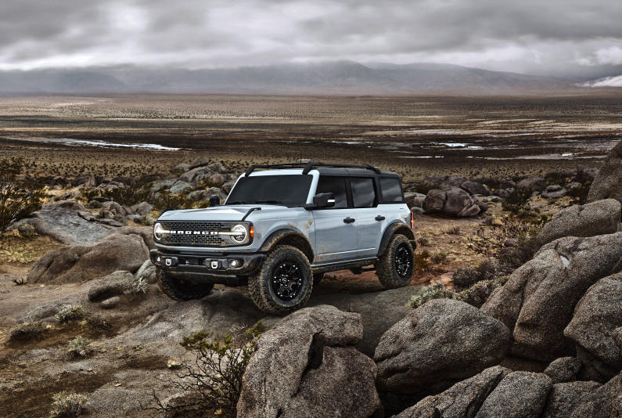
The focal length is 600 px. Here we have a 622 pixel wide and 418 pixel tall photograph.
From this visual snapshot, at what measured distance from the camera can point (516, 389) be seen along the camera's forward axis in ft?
18.0

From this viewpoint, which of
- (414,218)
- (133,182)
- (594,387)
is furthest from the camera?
(133,182)

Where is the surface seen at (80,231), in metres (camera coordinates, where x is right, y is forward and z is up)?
(-7.14, 18.35, -0.69)

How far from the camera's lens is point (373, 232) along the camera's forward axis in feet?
37.8

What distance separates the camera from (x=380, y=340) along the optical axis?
716 centimetres

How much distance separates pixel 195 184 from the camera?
33205mm

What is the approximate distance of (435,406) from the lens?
5.45 m

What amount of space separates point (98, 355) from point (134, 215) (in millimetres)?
14305

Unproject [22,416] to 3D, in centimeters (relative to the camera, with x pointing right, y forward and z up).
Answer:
(-330, 675, -237)

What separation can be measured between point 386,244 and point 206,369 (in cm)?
539

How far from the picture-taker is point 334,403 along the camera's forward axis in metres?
5.63

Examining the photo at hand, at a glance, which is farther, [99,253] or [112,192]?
[112,192]

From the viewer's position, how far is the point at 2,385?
7750 mm

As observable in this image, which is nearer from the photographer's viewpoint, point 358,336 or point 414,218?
point 358,336

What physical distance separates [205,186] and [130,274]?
18797mm

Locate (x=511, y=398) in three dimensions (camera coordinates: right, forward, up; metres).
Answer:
(1.79, 5.41, -1.69)

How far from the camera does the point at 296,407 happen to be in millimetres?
5394

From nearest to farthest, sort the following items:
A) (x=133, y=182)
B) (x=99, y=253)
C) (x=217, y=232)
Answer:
(x=217, y=232) < (x=99, y=253) < (x=133, y=182)

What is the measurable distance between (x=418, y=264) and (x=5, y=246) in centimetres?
1133

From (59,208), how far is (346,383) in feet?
53.1

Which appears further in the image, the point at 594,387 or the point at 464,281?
the point at 464,281

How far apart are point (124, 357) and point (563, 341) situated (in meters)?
6.00

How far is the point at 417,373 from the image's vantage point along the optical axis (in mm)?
6381
